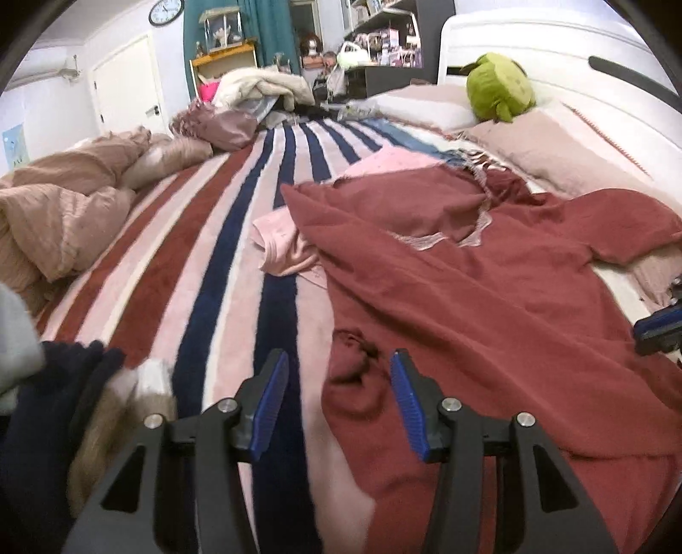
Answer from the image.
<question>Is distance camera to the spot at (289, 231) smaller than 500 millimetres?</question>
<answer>Yes</answer>
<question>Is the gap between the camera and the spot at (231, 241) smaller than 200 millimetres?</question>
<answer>No</answer>
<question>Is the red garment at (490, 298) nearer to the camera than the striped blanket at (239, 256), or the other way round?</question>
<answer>red garment</answer>
